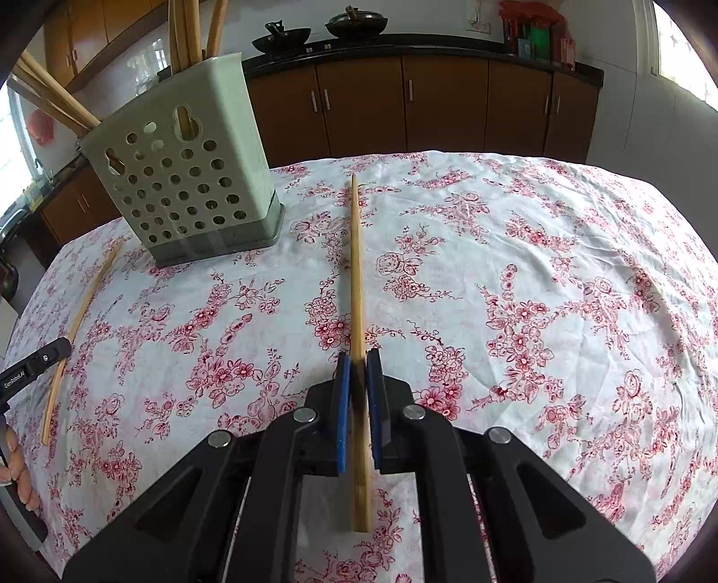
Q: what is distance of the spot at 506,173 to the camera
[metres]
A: 0.248
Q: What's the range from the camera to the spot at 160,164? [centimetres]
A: 13.5
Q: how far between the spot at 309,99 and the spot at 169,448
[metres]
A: 1.330
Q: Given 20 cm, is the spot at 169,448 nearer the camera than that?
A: Yes
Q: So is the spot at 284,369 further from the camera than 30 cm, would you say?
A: No
